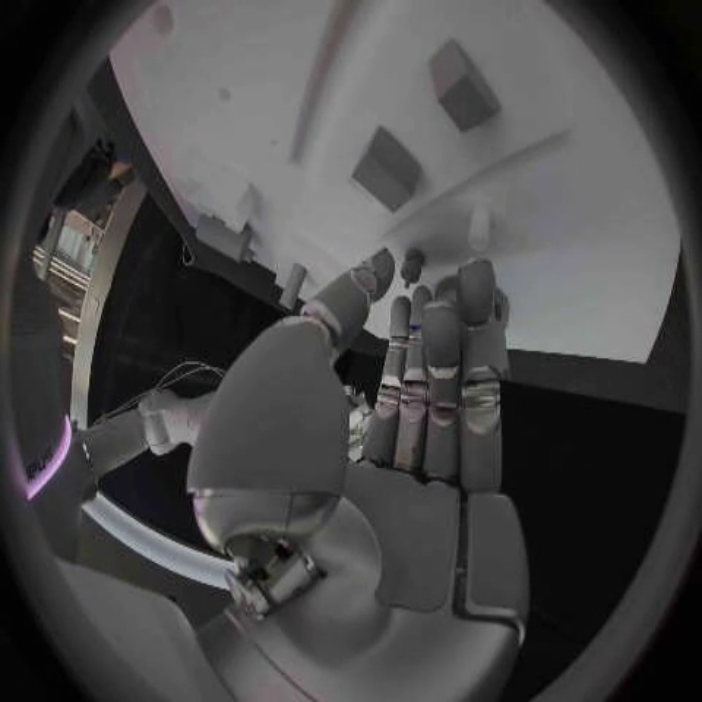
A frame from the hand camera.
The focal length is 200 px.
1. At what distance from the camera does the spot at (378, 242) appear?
~12.7 cm.
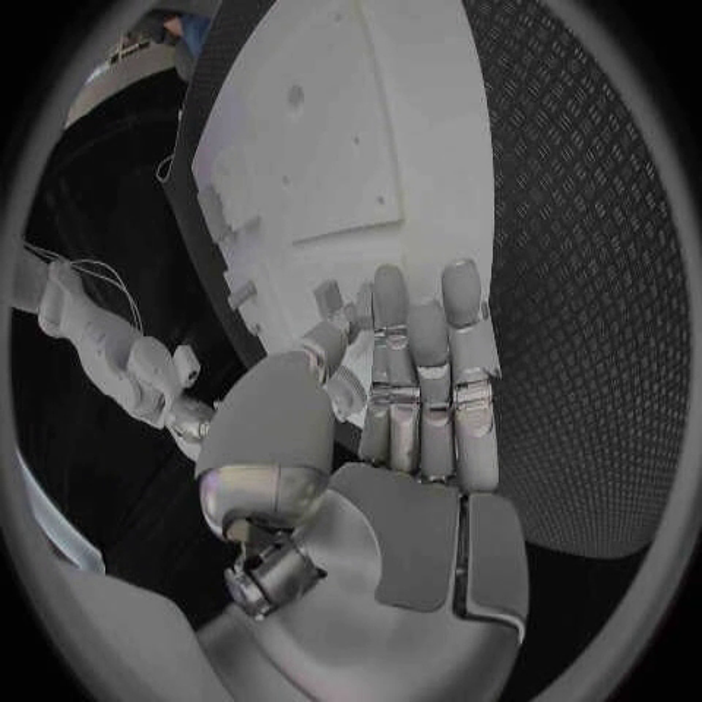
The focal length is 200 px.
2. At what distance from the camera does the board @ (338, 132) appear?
~8.8 cm.
